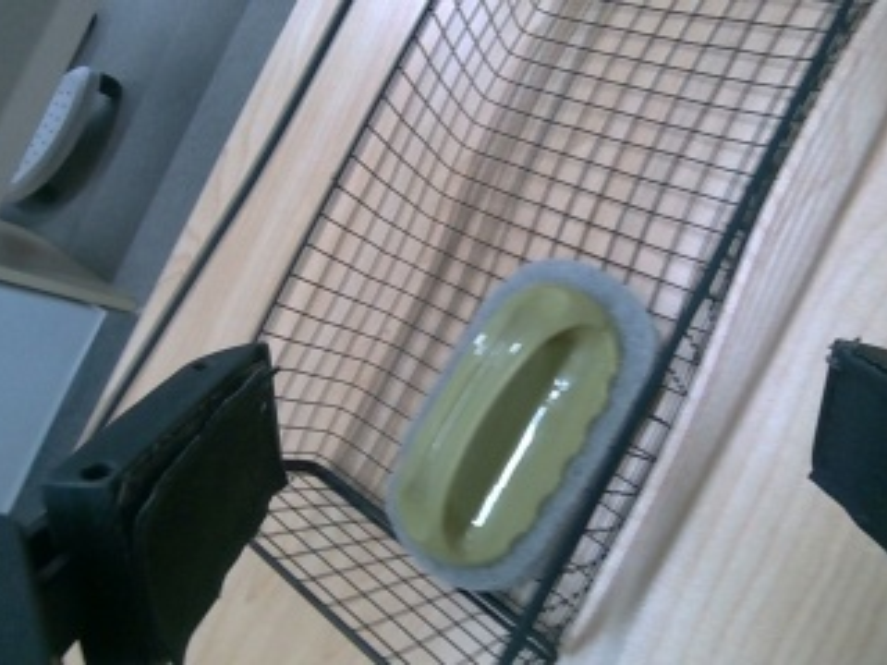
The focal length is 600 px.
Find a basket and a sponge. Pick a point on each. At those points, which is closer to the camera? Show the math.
Basket: at (575, 137), depth ~ 27.9 cm
Sponge: at (516, 425), depth ~ 22.3 cm
Compare the depths: 22.3 < 27.9
Closer to the camera: sponge
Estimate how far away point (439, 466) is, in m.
0.23
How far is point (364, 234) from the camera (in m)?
0.32
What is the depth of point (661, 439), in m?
0.23
